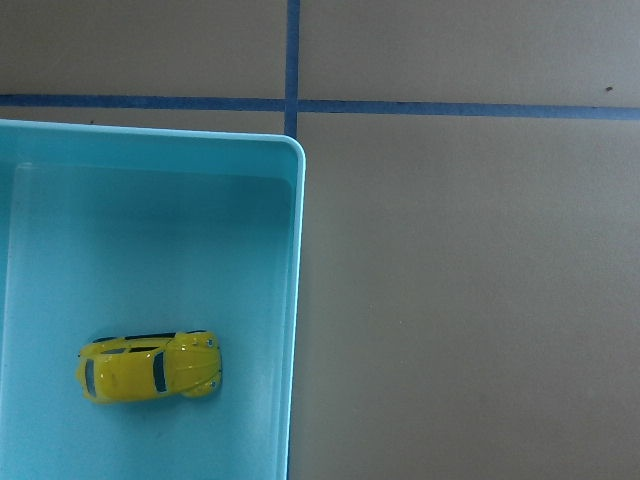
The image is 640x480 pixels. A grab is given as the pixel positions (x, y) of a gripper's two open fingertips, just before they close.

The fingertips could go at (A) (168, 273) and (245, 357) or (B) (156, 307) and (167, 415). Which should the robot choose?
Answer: B

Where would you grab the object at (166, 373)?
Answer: [[150, 322], [153, 404]]

